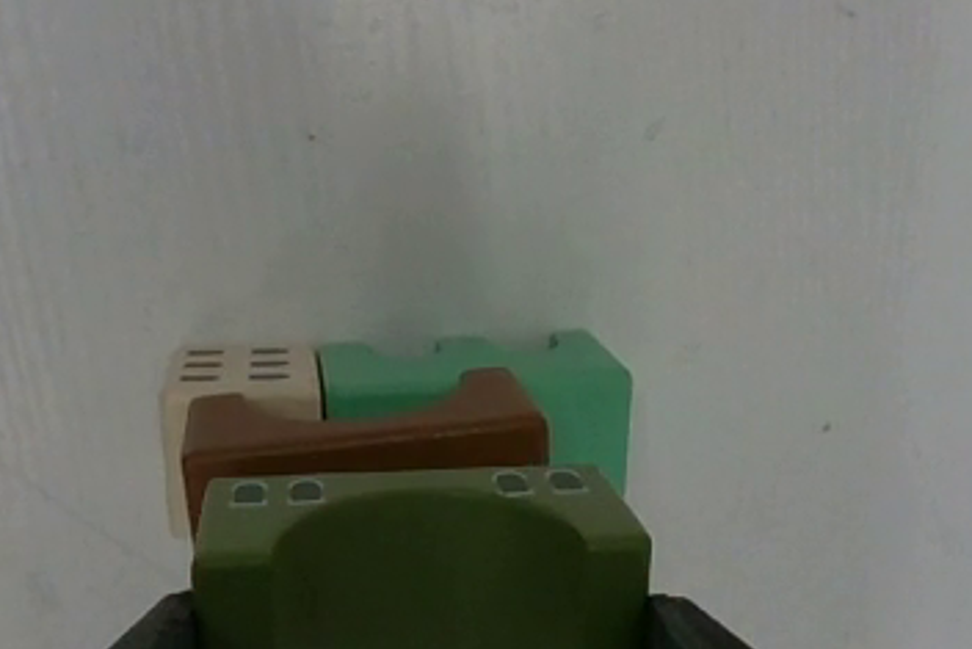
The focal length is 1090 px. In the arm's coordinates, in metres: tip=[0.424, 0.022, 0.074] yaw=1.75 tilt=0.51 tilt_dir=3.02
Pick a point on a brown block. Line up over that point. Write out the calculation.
Brown block: at (487, 421)
Spot straight below the gripper: (433, 577)
Error right in the image ≈ 0.014 m
Error up in the image ≈ 0.010 m
Image right, in the arm's axes = (cos(yaw), sin(yaw)) = (cos(1.75), sin(1.75)) = (-0.178, 0.984)
Image up, in the arm's axes = (-sin(yaw), cos(yaw)) = (-0.984, -0.178)
Move = error right · image right + error up · image up = 0.014 · (-0.178, 0.984) + 0.010 · (-0.984, -0.178) = (-0.012, 0.012) m
Target = tip + move = (0.424, 0.022) + (-0.012, 0.012) = (0.412, 0.034) m
Distance to move = √((-0.012)² + 0.012²) = 0.017 m
Lined up before moving (within 0.02 m)? 0.017 < 0.02, so yes
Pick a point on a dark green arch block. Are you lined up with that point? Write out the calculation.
Dark green arch block: at (498, 573)
Spot straight below the gripper: (433, 577)
Error right in the image ≈ 0.008 m
Error up in the image ≈ 0.002 m
Image right, in the arm's axes = (cos(yaw), sin(yaw)) = (cos(1.75), sin(1.75)) = (-0.178, 0.984)
Image up, in the arm's axes = (-sin(yaw), cos(yaw)) = (-0.984, -0.178)
Move = error right · image right + error up · image up = 0.008 · (-0.178, 0.984) + 0.002 · (-0.984, -0.178) = (-0.003, 0.008) m
Target = tip + move = (0.424, 0.022) + (-0.003, 0.008) = (0.421, 0.030) m
Distance to move = √((-0.003)² + 0.008²) = 0.009 m
Lined up (within 0.02 m)? 0.009 < 0.02, so yes
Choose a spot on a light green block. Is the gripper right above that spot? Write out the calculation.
Light green block: at (572, 376)
Spot straight below the gripper: (433, 577)
Error right in the image ≈ 0.036 m
Error up in the image ≈ 0.008 m
Image right, in the arm's axes = (cos(yaw), sin(yaw)) = (cos(1.75), sin(1.75)) = (-0.178, 0.984)
Image up, in the arm's axes = (-sin(yaw), cos(yaw)) = (-0.984, -0.178)
Move = error right · image right + error up · image up = 0.036 · (-0.178, 0.984) + 0.008 · (-0.984, -0.178) = (-0.014, 0.034) m
Target = tip + move = (0.424, 0.022) + (-0.014, 0.034) = (0.410, 0.056) m
Distance to move = √((-0.014)² + 0.034²) = 0.037 m
Lined up (within 0.02 m)? 0.037 ≥ 0.02, so no
